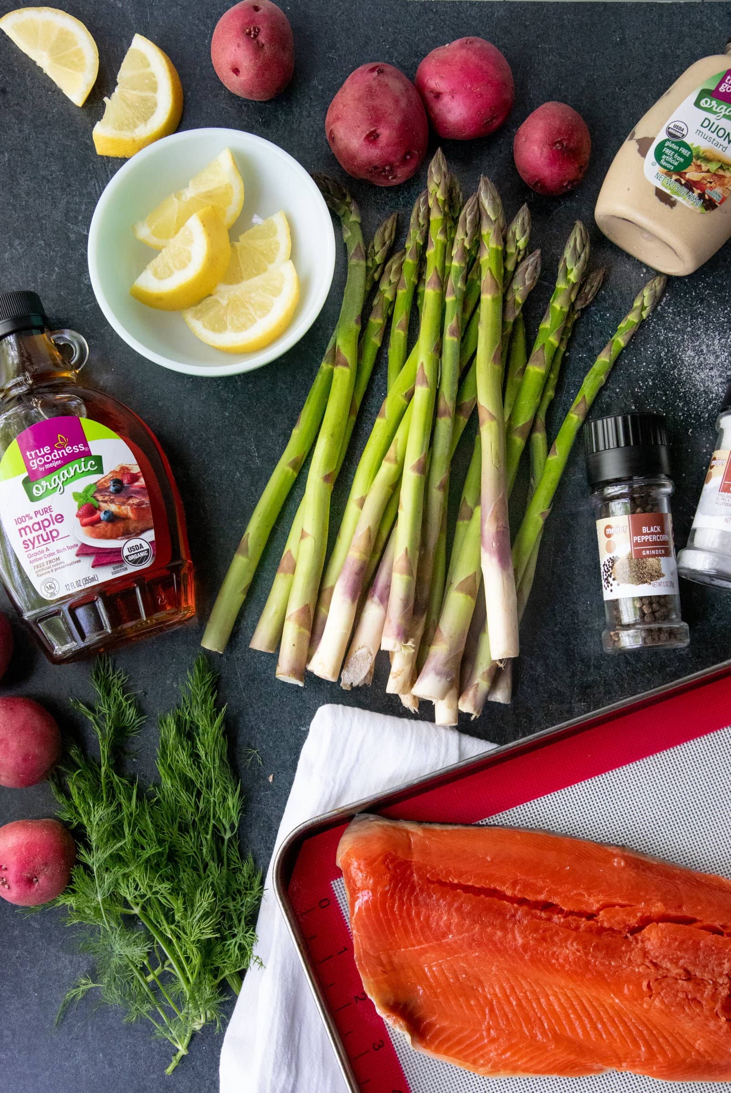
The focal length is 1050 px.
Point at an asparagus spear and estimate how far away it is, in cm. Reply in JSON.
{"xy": [421, 416], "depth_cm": 49.4}
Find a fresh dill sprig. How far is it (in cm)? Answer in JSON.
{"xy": [157, 862], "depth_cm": 49.6}
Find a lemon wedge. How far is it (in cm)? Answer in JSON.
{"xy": [139, 102], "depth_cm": 52.2}
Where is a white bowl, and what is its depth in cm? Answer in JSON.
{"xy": [259, 203], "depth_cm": 52.3}
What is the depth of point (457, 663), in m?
0.494
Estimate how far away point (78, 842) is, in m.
0.515
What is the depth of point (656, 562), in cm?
48.9
